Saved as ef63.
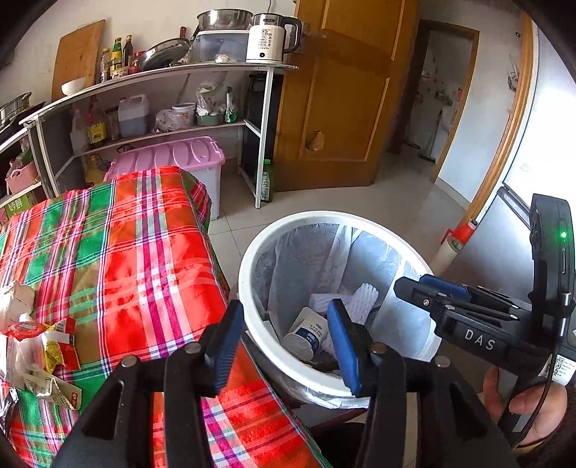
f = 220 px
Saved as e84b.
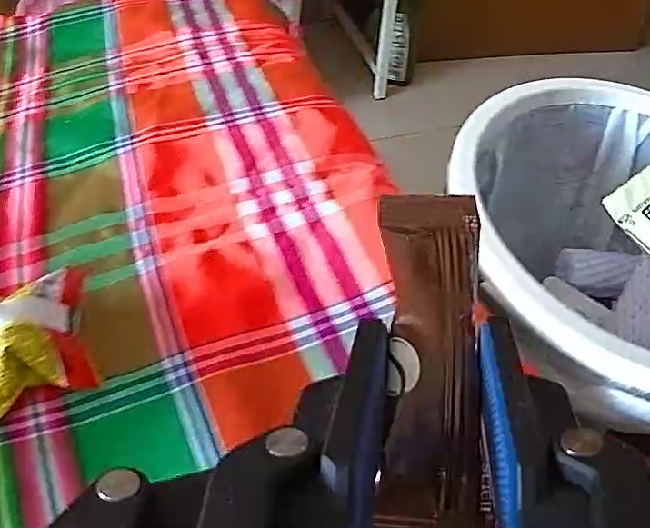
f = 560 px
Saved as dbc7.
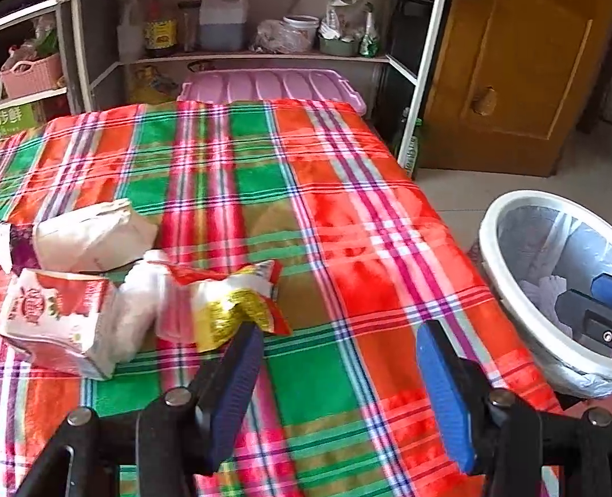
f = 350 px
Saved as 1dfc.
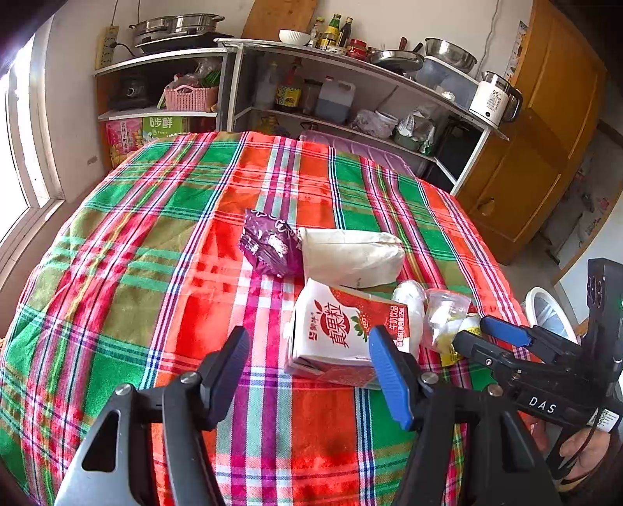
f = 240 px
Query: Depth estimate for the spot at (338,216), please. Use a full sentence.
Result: Relative to the camera, the spot at (338,216) sits at a depth of 0.258 metres.
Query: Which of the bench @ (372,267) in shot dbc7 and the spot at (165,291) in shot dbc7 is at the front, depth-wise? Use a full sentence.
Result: Of the bench @ (372,267) in shot dbc7 and the spot at (165,291) in shot dbc7, the lower depth value goes to the spot at (165,291) in shot dbc7.
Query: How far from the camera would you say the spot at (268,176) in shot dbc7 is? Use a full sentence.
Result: The z-distance from the camera to the spot at (268,176) in shot dbc7 is 0.318 metres.
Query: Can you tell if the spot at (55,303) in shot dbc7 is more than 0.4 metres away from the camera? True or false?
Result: false
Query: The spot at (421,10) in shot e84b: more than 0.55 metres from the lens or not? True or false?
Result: true
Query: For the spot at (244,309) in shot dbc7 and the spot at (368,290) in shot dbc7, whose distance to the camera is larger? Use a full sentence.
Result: Between the spot at (244,309) in shot dbc7 and the spot at (368,290) in shot dbc7, the object deeper in the scene is the spot at (368,290) in shot dbc7.
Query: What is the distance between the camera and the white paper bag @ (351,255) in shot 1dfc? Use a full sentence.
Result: The white paper bag @ (351,255) in shot 1dfc is at a depth of 0.172 metres.
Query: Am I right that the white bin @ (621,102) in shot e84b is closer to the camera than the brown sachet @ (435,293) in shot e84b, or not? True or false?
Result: false
